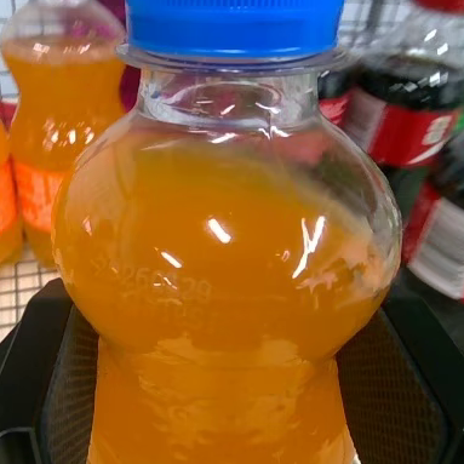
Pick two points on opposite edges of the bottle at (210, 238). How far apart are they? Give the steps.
Real size ≈ 5.3 cm
Edges: (53, 238), (399, 238)
Apparent size = 399 − 53 = 346 px
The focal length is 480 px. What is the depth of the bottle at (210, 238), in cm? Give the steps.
Depth = focal length × real size ÷ apparent size = 480 × 5.3 ÷ 346 = 7.4 cm
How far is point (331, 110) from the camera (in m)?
0.246
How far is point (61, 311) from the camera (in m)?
0.078
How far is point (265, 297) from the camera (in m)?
0.065
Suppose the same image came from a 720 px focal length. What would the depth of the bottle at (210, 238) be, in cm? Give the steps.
Depth = focal length × real size ÷ apparent size = 720 × 5.3 ÷ 346 = 11.0 cm
